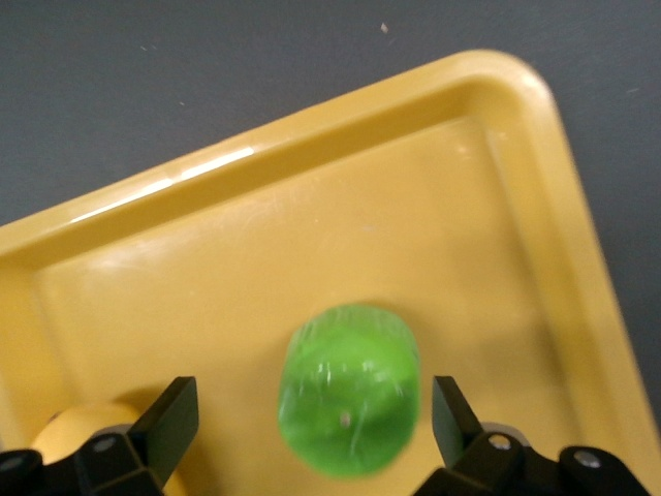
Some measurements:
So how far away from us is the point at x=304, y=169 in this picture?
0.221 m
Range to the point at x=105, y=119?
0.231 m
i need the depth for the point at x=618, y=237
0.218 m
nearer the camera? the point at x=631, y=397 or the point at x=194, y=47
the point at x=631, y=397
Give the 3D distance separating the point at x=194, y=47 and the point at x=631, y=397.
0.293 m
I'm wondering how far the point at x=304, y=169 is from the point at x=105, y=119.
0.121 m
